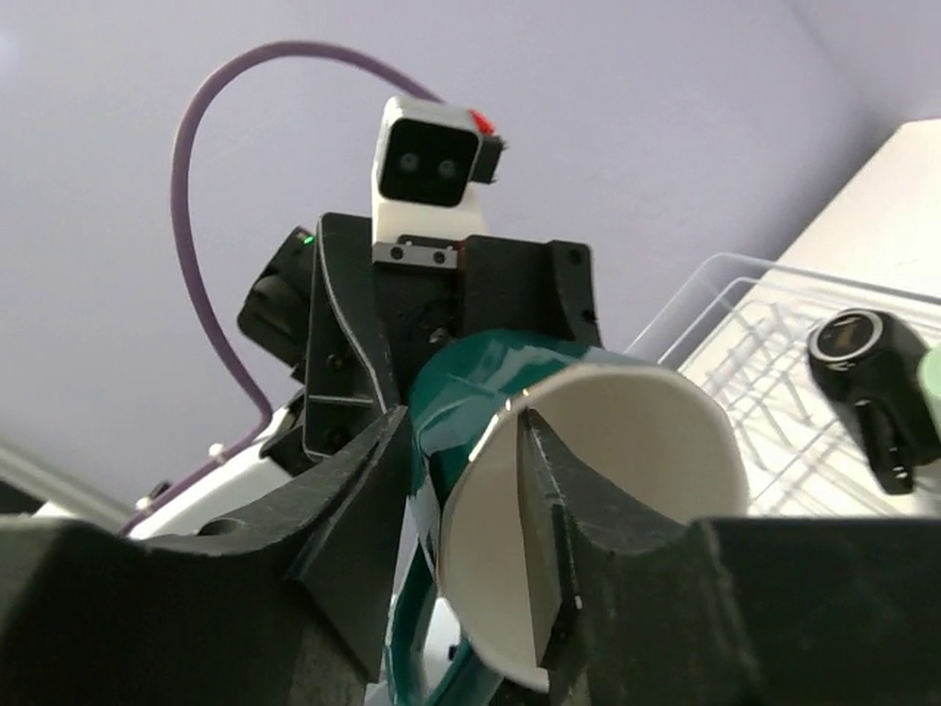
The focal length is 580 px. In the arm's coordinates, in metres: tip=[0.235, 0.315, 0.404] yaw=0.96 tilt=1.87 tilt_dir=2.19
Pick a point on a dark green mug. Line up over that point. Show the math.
Dark green mug: at (632, 418)
Where the gripper would land: (461, 421)
Error right in the picture ≈ 0.031 m
Error up in the picture ≈ -0.005 m
Picture right, in the arm's axes = (cos(yaw), sin(yaw)) = (cos(0.96), sin(0.96)) = (0.574, 0.819)
Picture up, in the arm's axes = (-sin(yaw), cos(yaw)) = (-0.819, 0.574)
Move = error right * picture right + error up * picture up = 0.031 * (0.574, 0.819) + (-0.005) * (-0.819, 0.574) = (0.022, 0.023) m
Target = tip + move = (0.235, 0.315) + (0.022, 0.023) = (0.257, 0.338) m
Length of the move = sqrt(0.022^2 + 0.023^2) = 0.032 m
Lined up to begin with (within 0.02 m)? 0.032 >= 0.02, so no
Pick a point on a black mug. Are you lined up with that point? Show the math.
Black mug: at (863, 353)
Where the gripper would land: (461, 421)
Error right in the picture ≈ 0.116 m
Error up in the picture ≈ 0.233 m
Picture right, in the arm's axes = (cos(yaw), sin(yaw)) = (cos(0.96), sin(0.96)) = (0.574, 0.819)
Picture up, in the arm's axes = (-sin(yaw), cos(yaw)) = (-0.819, 0.574)
Move = error right * picture right + error up * picture up = 0.116 * (0.574, 0.819) + 0.233 * (-0.819, 0.574) = (-0.124, 0.229) m
Target = tip + move = (0.235, 0.315) + (-0.124, 0.229) = (0.111, 0.544) m
Length of the move = sqrt((-0.124)^2 + 0.229^2) = 0.260 m
Lined up (within 0.02 m)? 0.260 >= 0.02, so no
